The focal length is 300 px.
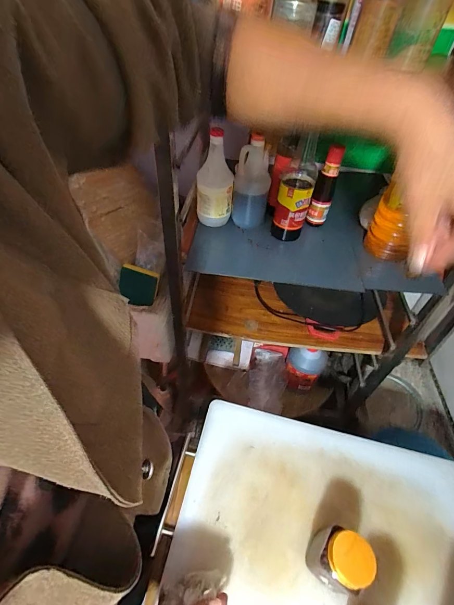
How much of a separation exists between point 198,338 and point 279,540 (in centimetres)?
58.6

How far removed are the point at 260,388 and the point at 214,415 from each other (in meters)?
0.499

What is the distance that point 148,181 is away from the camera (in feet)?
3.374

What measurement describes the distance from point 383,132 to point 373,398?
1123 mm

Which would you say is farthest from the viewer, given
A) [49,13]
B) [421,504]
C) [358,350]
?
[358,350]

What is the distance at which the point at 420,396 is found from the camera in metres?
1.156

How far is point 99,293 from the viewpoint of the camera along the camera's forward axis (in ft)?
0.784

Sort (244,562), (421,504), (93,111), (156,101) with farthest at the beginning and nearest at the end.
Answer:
(421,504) → (244,562) → (156,101) → (93,111)

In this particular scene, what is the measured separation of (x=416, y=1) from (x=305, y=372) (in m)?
0.936

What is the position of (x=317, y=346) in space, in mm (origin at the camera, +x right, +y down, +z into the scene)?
(286, 139, 953)

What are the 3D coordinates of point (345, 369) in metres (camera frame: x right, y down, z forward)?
(0.445, 0.250, 1.126)

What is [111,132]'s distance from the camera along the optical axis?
0.269 metres

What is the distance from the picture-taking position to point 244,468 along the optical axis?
0.588 meters

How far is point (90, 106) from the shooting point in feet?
0.761

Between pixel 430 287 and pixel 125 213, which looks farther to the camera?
pixel 125 213

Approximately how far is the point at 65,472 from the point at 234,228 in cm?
66.8

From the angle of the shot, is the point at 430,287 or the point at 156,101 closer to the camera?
the point at 156,101

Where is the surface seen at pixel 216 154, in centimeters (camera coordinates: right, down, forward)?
(-2.3, -31.7, 64.5)

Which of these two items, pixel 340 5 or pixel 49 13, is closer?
pixel 49 13

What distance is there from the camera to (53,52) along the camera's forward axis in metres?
0.187

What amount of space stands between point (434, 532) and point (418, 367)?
0.761 meters

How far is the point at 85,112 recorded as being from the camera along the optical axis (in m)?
0.232

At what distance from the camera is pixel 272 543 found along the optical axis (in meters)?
0.507
